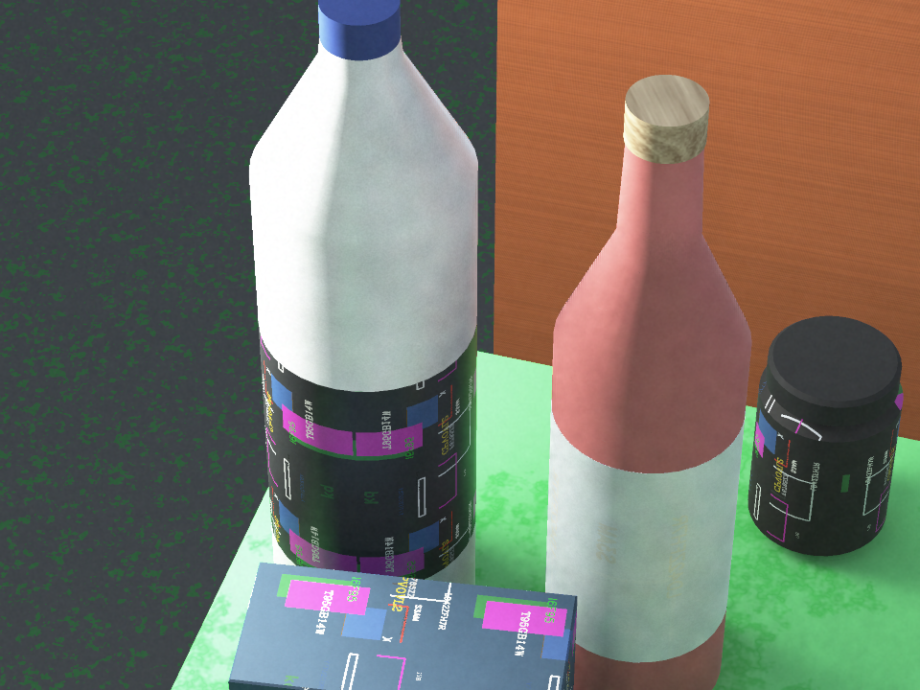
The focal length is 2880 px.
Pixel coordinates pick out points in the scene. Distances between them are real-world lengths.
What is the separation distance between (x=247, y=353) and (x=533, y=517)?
51.88 inches

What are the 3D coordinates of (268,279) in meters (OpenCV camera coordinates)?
(-0.074, -0.025, 1.114)

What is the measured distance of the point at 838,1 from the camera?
1.548 meters

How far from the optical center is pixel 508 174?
1698 millimetres

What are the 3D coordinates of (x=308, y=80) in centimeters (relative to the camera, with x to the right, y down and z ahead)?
(-5.7, -9.8, 107.3)

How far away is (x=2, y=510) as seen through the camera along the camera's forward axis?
2.446 meters

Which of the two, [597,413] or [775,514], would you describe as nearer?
[597,413]

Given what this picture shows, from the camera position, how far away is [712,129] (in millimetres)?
1631

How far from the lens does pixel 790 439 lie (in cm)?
122.7

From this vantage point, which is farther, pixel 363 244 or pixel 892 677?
pixel 892 677

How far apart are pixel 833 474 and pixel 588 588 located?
0.138 m

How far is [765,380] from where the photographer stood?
124.2cm

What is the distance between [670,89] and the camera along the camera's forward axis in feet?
3.384

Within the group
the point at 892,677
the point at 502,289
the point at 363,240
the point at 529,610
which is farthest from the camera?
the point at 502,289

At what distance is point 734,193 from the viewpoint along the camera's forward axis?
1657 mm

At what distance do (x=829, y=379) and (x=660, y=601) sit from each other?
0.436ft

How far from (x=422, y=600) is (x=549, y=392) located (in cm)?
22.3
